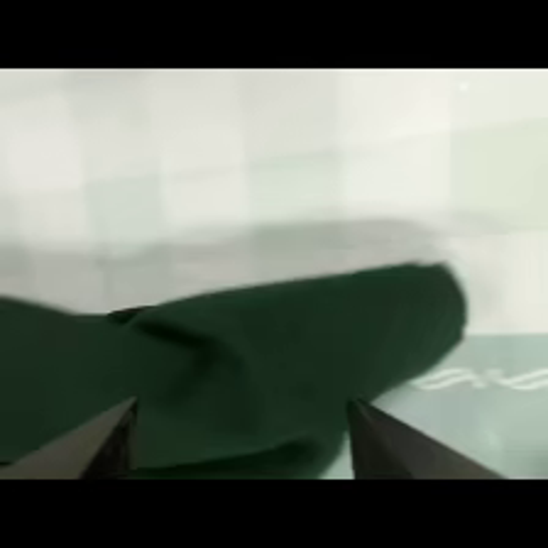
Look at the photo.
<question>What's the camera depth reading for point column 368, row 355, in centimeters?</question>
<answer>24.3 centimetres</answer>
<question>Find the depth of point column 473, row 287. Measure in centimeters.</question>
<answer>23.1 centimetres</answer>
<question>Depth of point column 192, row 245 from the viewer, in centimeters?</question>
<answer>26.5 centimetres</answer>
<question>From where this photo was taken, how far away is point column 331, row 130, in centimeters?</question>
<answer>22.9 centimetres</answer>
<question>depth of point column 182, row 192
Measure in centimeters.</question>
<answer>25.8 centimetres</answer>
<question>how far away is point column 297, row 250 from the camera in this shot
Measure in centimeters.</question>
<answer>24.8 centimetres</answer>
